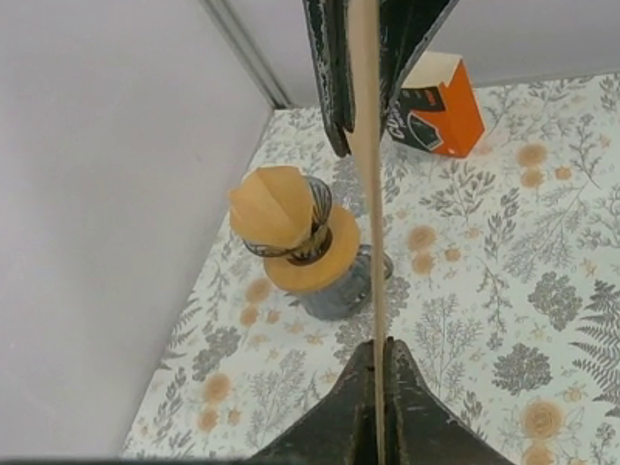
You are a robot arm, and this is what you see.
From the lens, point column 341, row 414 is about 9.5 centimeters away.
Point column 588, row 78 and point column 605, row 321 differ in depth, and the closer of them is point column 605, row 321.
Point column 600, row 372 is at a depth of 57.1 centimeters.
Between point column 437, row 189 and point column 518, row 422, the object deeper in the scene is point column 437, row 189.
